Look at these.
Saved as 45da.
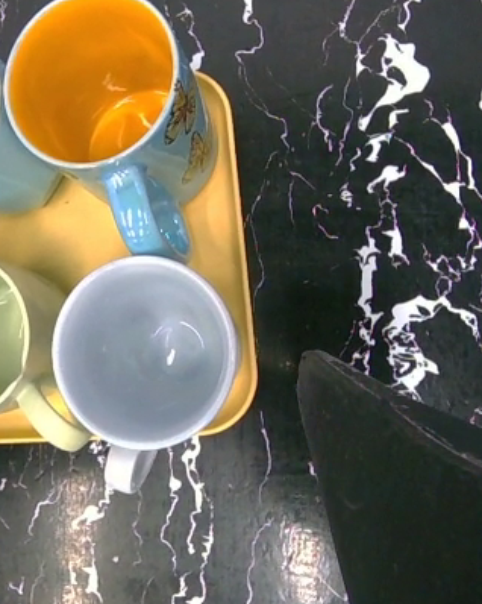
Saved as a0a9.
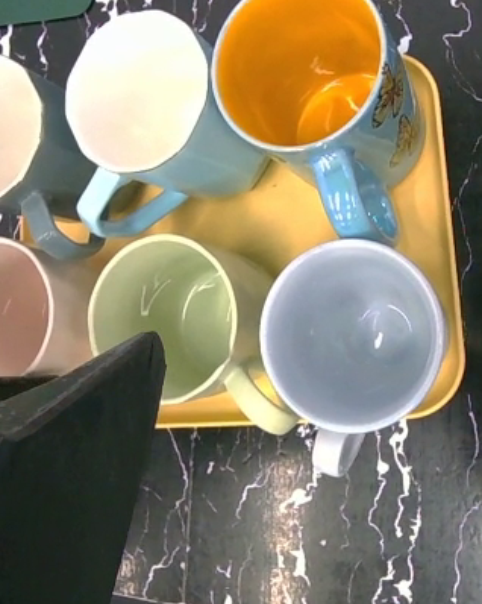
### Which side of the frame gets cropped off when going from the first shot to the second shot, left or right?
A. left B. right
B. right

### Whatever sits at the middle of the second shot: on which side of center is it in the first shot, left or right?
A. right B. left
B. left

